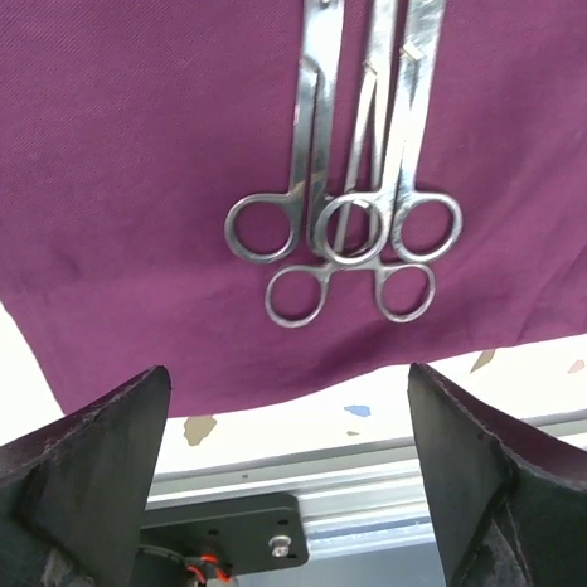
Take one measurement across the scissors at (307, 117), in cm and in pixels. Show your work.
True size ≈ 8.7 cm
Edges: (258, 263), (343, 13)
Size in the image = √((343 − 258)² + (263 − 13)²) = 264 px
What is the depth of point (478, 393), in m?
0.25
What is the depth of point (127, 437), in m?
0.11
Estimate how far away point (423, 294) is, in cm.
19.9
